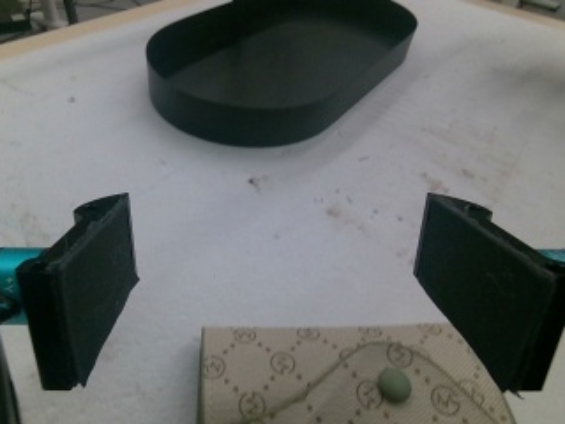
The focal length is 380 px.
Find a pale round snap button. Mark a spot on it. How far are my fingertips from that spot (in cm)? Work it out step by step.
Where the fingertips would meet: pixel (274, 237), depth ≈ 11.4 cm
Pale round snap button: pixel (396, 387), depth ≈ 12.2 cm
Forward = object depth − fingertip depth = 12.2 − 11.4 = 0.8 cm
Right of the fingertips ≈ 4.0 cm
Down from the fingertips ≈ 4.9 cm
Straight-line distance = √(forward² + right² + down²) = √(0.8² + 4.0² + 4.9²) = 6.4 cm
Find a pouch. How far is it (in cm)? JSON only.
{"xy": [348, 377], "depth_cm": 12.5}
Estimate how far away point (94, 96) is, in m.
0.29
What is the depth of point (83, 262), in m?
0.08
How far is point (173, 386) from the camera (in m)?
0.15
